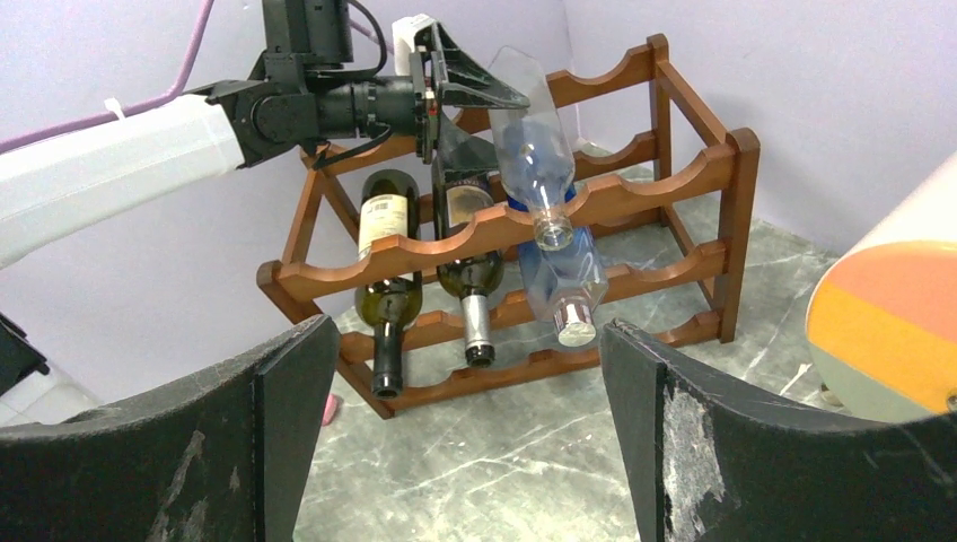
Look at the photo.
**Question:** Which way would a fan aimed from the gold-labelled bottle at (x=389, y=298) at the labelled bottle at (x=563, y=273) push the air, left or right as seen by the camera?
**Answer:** right

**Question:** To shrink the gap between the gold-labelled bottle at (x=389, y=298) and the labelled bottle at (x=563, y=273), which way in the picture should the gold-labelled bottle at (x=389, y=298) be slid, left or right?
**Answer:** right

